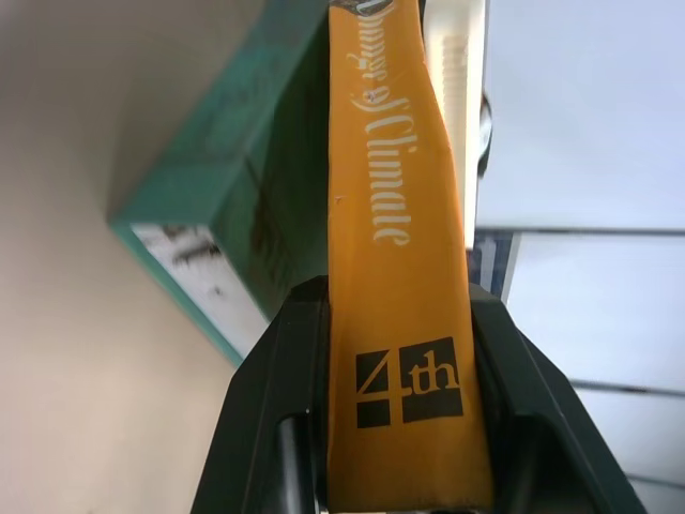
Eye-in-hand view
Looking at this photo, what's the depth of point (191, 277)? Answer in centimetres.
12 centimetres

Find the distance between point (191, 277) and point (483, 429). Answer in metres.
0.09 metres

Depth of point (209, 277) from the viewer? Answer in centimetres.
12 centimetres

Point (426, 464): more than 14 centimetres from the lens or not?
Nope

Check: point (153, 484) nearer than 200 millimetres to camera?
Yep

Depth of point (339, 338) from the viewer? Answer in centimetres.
7 centimetres

